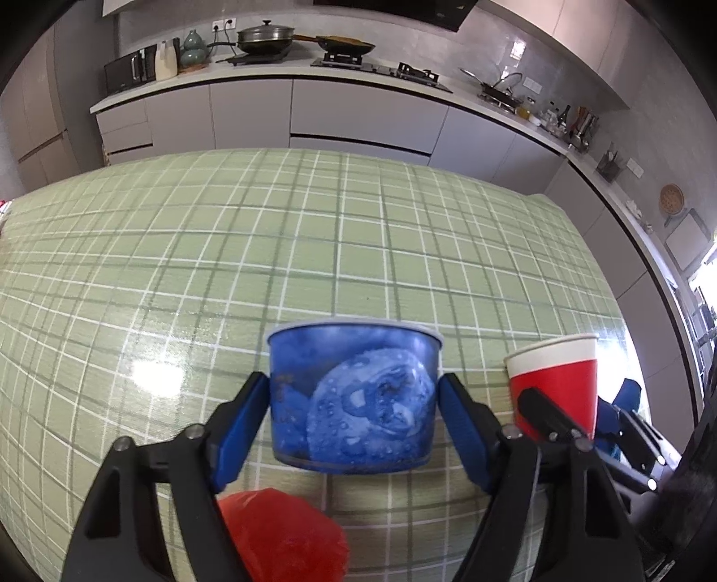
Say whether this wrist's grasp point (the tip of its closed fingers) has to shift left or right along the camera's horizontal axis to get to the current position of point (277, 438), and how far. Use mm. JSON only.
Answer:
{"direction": "left", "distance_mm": 28}

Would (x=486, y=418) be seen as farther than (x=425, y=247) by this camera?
No

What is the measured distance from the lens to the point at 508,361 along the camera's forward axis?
0.163 metres

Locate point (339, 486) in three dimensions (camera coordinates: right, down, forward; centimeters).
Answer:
(-0.5, 9.5, 12.0)

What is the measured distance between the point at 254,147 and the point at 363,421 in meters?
1.508

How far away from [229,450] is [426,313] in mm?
153

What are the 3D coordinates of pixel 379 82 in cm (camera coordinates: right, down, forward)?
(13.2, -101.3, 93.4)

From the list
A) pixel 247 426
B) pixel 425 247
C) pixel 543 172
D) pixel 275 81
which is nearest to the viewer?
pixel 247 426

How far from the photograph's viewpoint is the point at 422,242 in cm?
22.5

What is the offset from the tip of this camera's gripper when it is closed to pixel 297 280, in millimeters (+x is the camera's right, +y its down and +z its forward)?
(-36, -52, 54)

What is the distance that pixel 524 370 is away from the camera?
14.0cm

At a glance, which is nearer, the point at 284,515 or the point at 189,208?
the point at 284,515

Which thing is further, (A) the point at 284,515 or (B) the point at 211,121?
(B) the point at 211,121

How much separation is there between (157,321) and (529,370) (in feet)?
0.784

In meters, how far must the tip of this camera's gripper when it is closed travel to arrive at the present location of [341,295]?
0.067

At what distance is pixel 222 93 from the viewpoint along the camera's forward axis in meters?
0.906

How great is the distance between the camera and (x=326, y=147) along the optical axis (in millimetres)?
1235

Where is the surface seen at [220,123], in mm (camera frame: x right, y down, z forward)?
(-664, -926, 1052)

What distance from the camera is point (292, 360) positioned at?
0.310 ft

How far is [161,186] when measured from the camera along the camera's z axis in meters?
0.222

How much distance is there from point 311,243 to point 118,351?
0.541ft

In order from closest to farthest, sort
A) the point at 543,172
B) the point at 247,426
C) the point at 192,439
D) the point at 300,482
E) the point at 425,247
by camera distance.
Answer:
the point at 192,439
the point at 247,426
the point at 300,482
the point at 425,247
the point at 543,172

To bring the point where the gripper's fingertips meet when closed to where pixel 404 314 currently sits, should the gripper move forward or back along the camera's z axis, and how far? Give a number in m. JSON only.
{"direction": "forward", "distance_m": 0.052}

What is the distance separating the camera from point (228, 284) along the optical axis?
0.571ft

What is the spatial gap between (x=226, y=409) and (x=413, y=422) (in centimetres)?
6.6

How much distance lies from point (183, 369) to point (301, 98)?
1321mm

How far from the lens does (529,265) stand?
24.2cm
